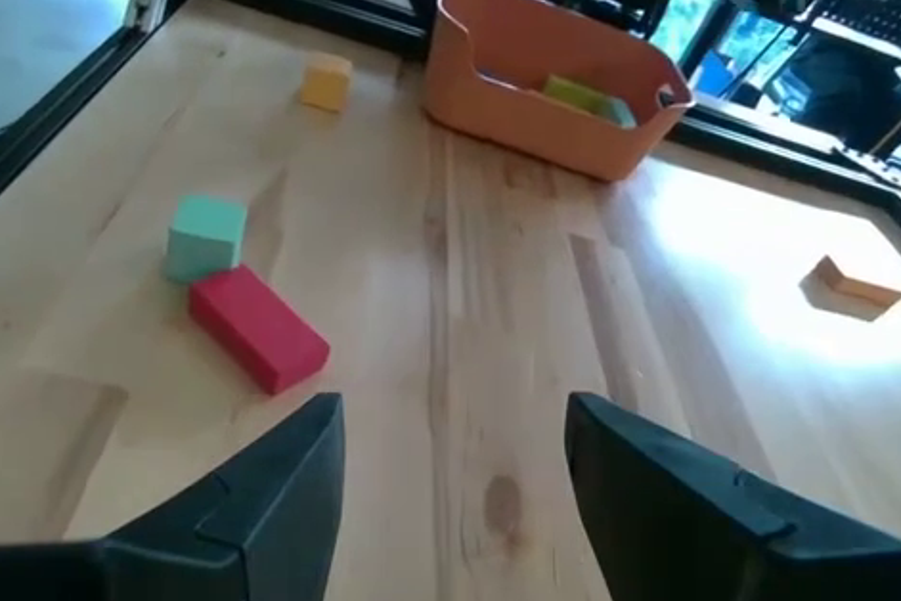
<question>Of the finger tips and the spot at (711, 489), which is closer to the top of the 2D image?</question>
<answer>the finger tips</answer>
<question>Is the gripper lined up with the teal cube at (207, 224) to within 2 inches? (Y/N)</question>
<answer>N</answer>
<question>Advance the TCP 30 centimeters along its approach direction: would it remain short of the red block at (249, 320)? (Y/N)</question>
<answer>N</answer>
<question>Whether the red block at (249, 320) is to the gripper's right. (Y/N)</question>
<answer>N</answer>
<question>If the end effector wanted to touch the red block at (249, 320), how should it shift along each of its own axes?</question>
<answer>3.0 inches left, 1.6 inches down and 6.0 inches forward</answer>
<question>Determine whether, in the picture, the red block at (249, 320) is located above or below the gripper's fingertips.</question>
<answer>above</answer>
